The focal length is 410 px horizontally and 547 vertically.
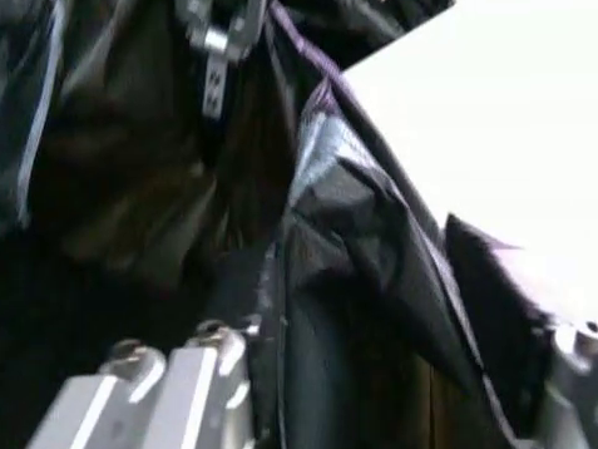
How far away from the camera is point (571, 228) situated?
389mm

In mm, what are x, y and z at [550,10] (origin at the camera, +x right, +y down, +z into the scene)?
(331, -211, 519)

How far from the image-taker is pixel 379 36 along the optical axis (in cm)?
68.1

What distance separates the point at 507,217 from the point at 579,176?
0.08 m

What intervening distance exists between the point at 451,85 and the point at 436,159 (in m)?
0.10

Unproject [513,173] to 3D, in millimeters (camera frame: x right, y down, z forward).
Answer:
(245, -43, 452)

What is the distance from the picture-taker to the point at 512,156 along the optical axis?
1.518 feet

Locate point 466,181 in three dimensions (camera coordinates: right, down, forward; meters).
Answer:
(0.203, -0.039, 0.483)

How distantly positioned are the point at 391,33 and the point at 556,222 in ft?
1.25

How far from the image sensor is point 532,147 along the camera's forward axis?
453mm

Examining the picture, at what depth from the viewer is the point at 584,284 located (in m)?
0.36

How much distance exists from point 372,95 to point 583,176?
0.33m

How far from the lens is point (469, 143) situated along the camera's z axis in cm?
50.5

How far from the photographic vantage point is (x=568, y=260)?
1.239 feet

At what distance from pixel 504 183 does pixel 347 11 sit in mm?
350

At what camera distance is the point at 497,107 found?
50.5cm

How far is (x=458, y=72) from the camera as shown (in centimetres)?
56.9

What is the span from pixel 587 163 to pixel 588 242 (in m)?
0.07
